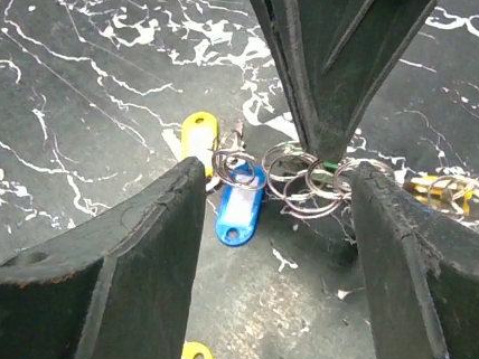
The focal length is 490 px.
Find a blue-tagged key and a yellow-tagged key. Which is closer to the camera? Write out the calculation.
Blue-tagged key: pixel (235, 223), depth ≈ 26.2 cm
Yellow-tagged key: pixel (199, 128), depth ≈ 30.0 cm
Comparison: 26.2 < 30.0
Answer: blue-tagged key
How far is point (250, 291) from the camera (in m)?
0.249
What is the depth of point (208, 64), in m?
0.337
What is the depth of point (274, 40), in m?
0.184
